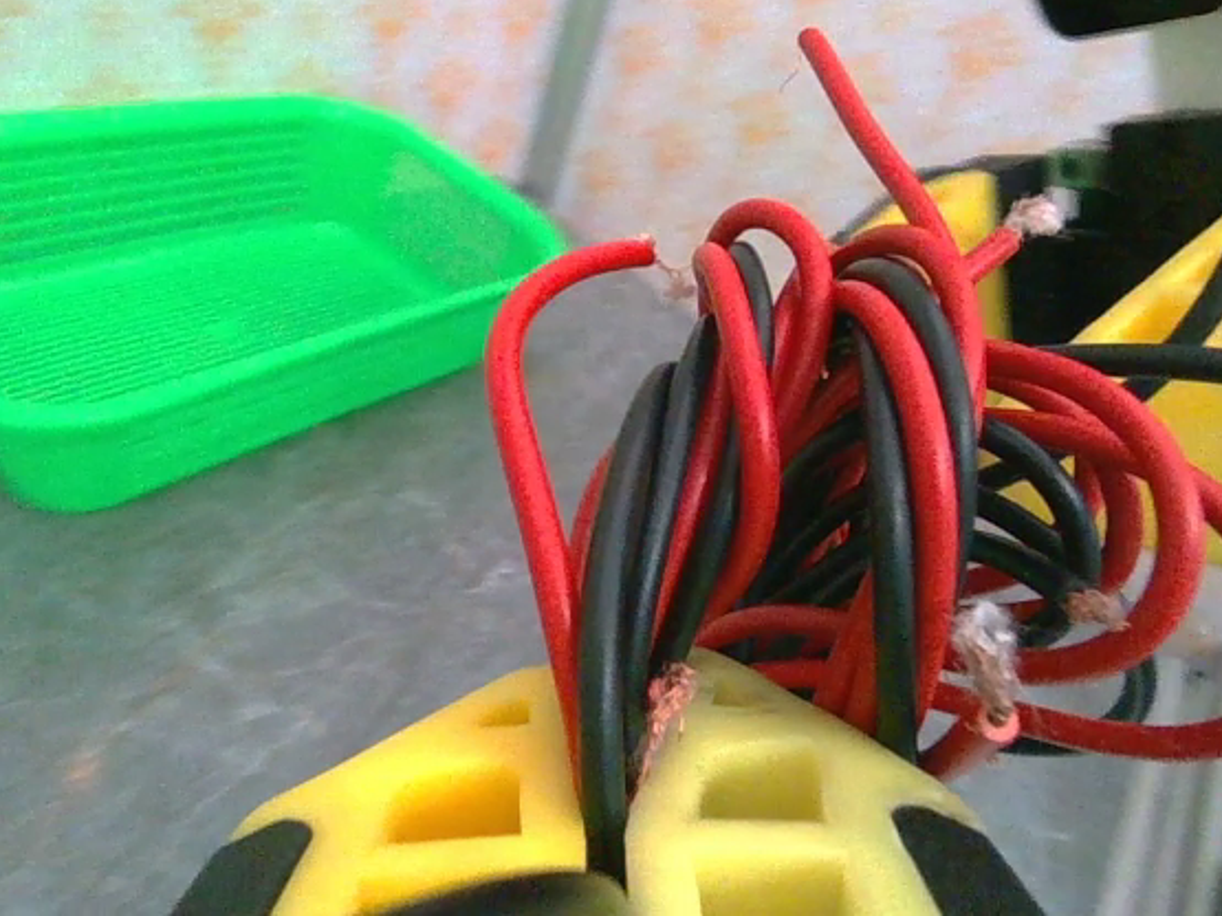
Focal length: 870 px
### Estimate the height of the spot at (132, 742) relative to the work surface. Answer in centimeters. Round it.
0

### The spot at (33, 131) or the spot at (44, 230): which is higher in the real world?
spot at (33, 131)

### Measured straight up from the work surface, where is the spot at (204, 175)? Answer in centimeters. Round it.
6

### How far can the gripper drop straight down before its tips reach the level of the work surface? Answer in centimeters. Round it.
29

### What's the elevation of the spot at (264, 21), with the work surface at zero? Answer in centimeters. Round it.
15

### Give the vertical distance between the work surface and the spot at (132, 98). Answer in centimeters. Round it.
10

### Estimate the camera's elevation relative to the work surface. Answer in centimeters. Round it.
37

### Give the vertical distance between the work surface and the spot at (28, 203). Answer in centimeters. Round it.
5

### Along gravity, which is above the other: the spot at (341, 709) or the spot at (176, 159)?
spot at (176, 159)

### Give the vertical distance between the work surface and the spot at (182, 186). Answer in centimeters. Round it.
5

